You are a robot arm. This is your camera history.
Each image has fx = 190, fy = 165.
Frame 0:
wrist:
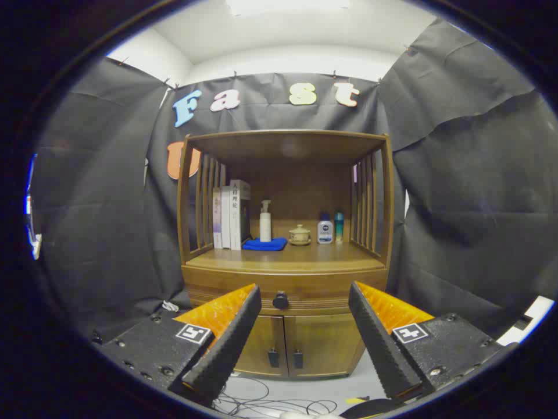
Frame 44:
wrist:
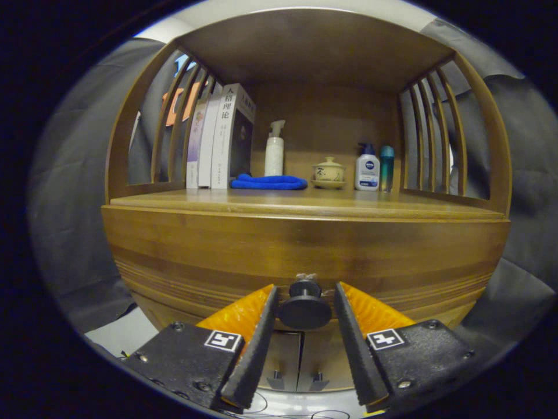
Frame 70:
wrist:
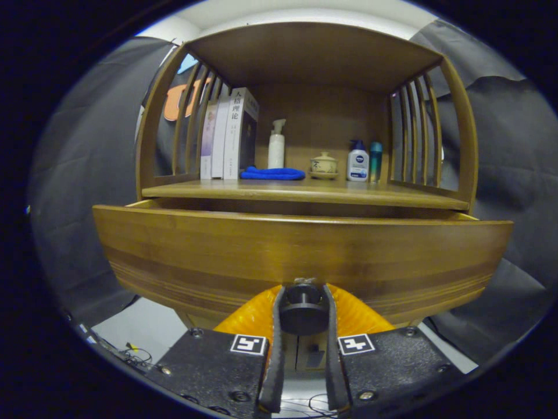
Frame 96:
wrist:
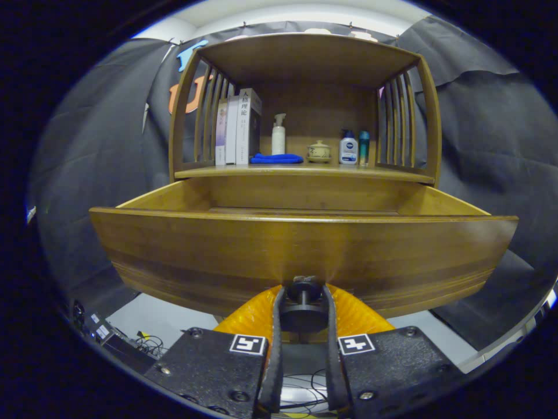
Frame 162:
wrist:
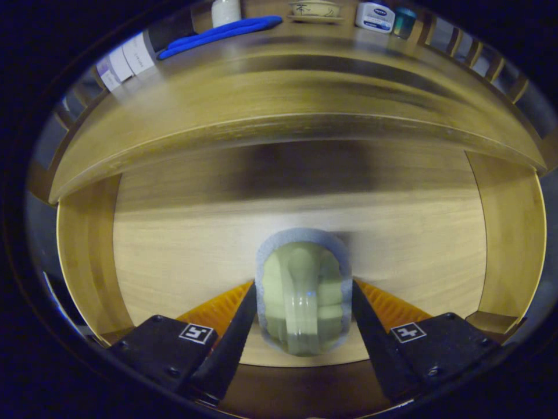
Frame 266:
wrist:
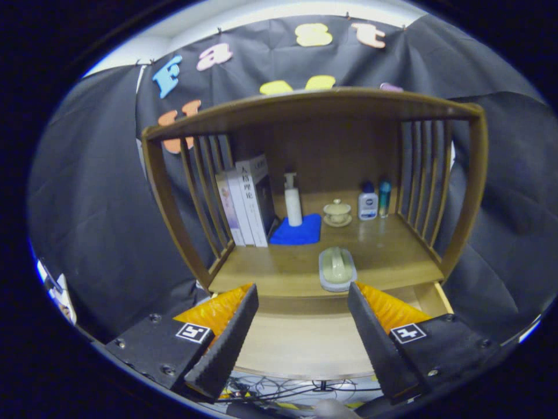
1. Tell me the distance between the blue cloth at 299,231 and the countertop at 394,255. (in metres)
about 0.281 m
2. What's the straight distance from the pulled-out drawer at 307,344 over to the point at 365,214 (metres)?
about 0.458 m
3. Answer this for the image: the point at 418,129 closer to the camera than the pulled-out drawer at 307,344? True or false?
false
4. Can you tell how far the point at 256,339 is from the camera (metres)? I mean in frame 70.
about 0.064 m
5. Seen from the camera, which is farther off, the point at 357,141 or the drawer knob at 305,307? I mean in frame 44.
the point at 357,141
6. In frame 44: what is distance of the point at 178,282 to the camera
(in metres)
about 0.173 m
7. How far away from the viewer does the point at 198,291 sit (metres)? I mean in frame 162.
about 0.140 m
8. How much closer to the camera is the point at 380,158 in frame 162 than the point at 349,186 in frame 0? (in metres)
0.588 m
